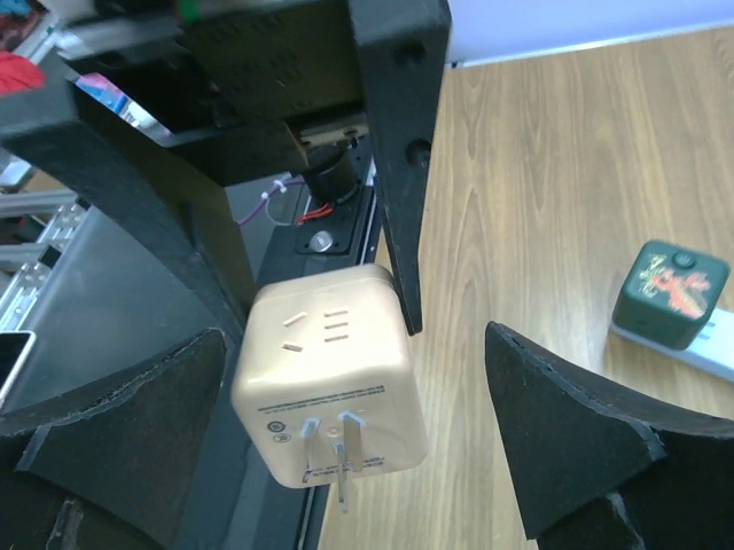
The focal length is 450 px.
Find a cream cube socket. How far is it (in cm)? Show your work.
Position in the image: (325, 392)
Edges: (235, 408), (413, 373)
Apparent size = √((413 - 235)² + (408 - 373)²) = 181 px
Actual size ≈ 5.8 cm
Distance = focal length · actual size / apparent size = 450 · 5.8 / 181 = 14.4 cm
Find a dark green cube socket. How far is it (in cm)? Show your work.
Position in the image: (673, 283)
Edges: (650, 340), (688, 250)
Apparent size = √((688 - 650)² + (340 - 250)²) = 98 px
Actual size ≈ 7.3 cm
Distance = focal length · actual size / apparent size = 450 · 7.3 / 98 = 33.5 cm
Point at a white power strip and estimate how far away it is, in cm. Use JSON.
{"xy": [709, 352], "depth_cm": 34.1}
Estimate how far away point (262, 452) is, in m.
0.157
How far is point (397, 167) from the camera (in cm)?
14.0
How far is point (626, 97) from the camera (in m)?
0.531
